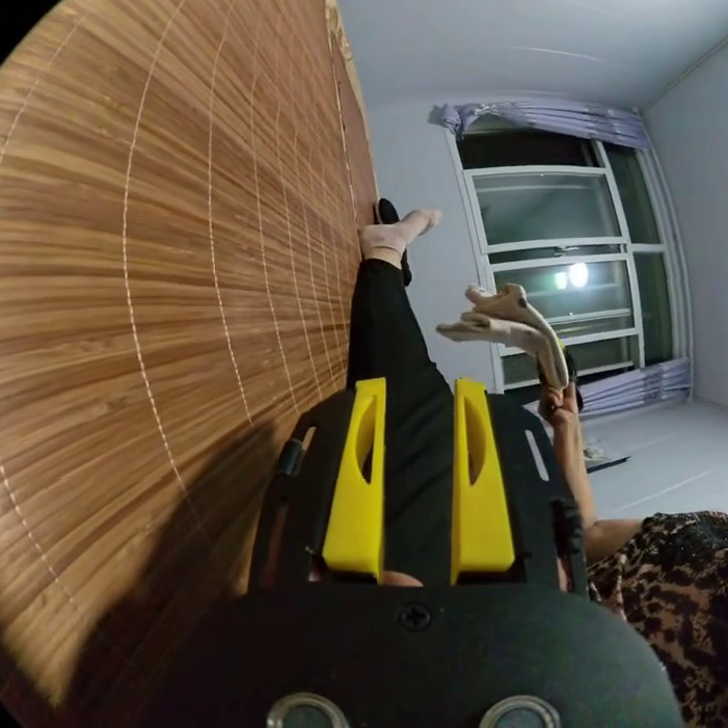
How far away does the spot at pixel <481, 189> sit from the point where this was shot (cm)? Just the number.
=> 253.6
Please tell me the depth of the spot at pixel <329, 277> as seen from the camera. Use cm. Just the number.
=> 52.5
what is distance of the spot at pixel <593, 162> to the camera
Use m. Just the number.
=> 2.178
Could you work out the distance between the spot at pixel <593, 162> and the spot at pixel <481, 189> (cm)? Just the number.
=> 146.6
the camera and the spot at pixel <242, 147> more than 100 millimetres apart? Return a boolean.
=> true
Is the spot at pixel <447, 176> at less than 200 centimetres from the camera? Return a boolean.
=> false
